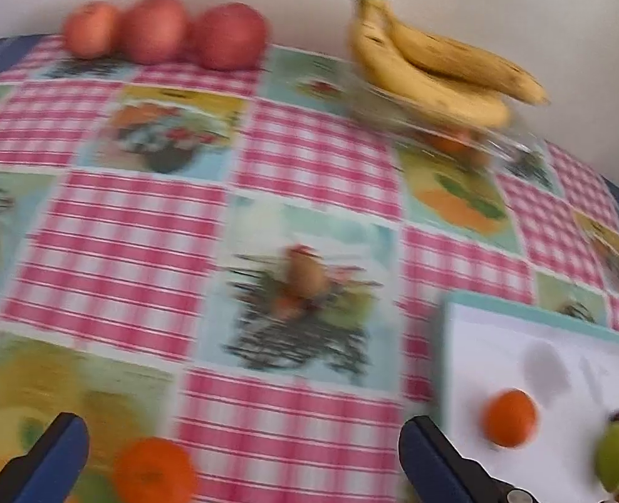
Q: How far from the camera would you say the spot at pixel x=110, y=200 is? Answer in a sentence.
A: Looking through the camera, the spot at pixel x=110, y=200 is about 232 millimetres away.
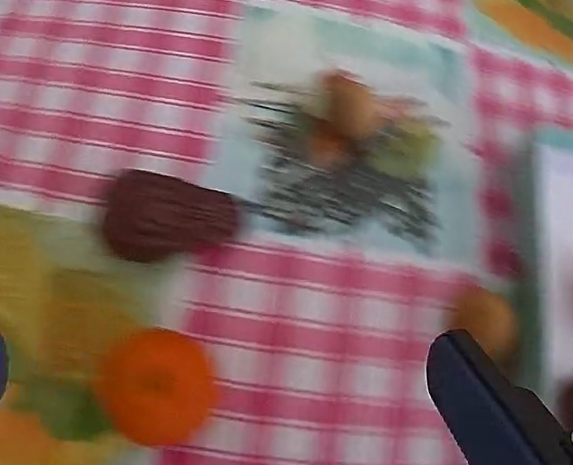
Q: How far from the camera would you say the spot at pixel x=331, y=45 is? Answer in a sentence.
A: Looking through the camera, the spot at pixel x=331, y=45 is about 233 millimetres away.
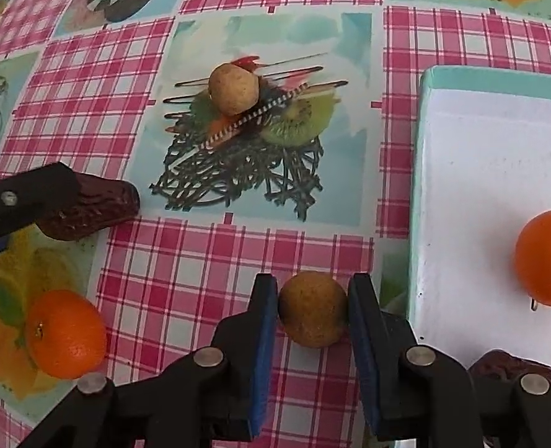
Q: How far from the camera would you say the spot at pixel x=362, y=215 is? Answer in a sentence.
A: Looking through the camera, the spot at pixel x=362, y=215 is about 149 millimetres away.
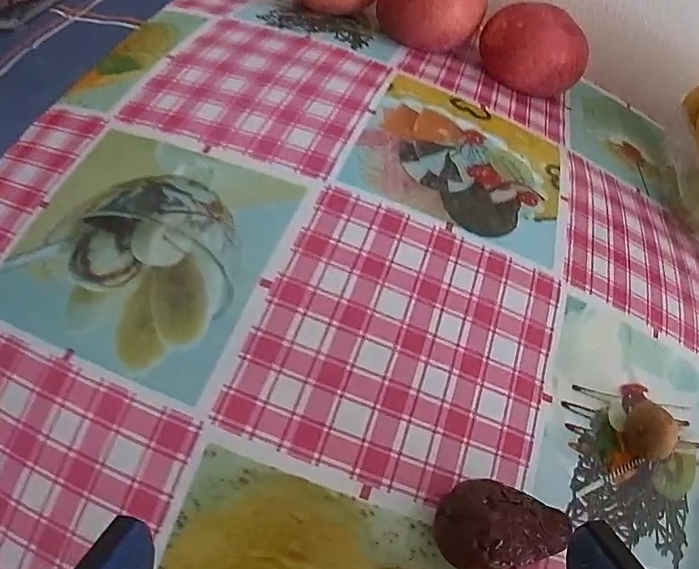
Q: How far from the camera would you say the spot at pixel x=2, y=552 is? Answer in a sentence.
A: Looking through the camera, the spot at pixel x=2, y=552 is about 123 millimetres away.
